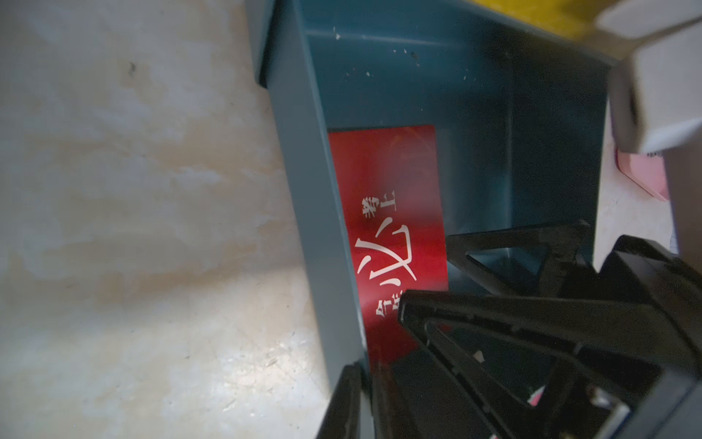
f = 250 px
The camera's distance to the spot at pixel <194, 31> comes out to 4.0in.
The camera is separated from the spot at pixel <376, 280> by 5.4in.
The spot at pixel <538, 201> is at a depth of 7.4in.
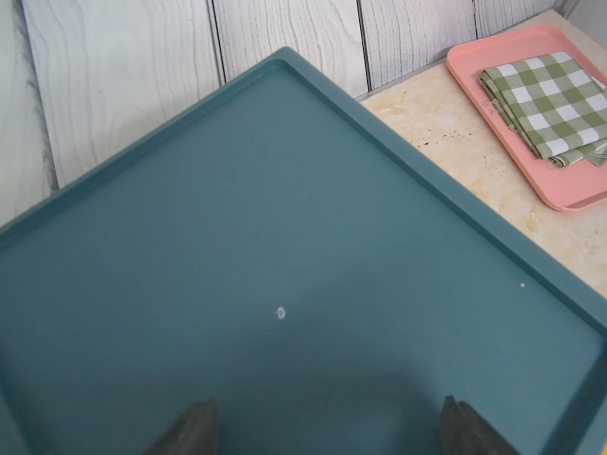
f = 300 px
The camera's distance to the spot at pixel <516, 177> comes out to 15.6in.
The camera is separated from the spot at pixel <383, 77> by 18.7in.
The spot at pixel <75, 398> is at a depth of 4.0in.
